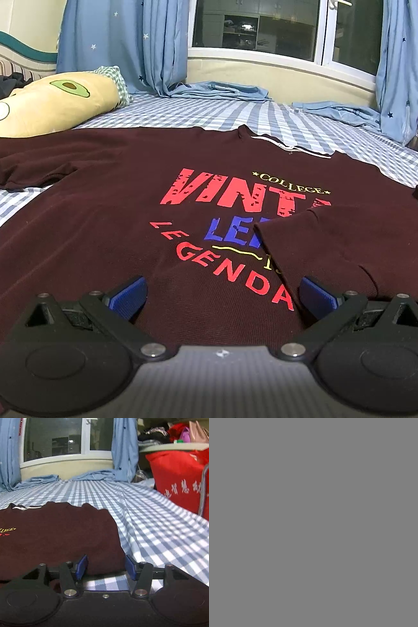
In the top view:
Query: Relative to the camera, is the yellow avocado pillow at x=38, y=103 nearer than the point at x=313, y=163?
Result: no
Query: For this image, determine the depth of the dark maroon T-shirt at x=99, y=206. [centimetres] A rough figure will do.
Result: roughly 21 cm
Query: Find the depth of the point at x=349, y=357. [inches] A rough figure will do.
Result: roughly 2 in
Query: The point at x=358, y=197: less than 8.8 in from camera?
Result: no
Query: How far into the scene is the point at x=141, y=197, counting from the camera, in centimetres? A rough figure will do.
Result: roughly 24 cm
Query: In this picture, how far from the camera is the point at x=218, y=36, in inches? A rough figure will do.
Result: roughly 47 in
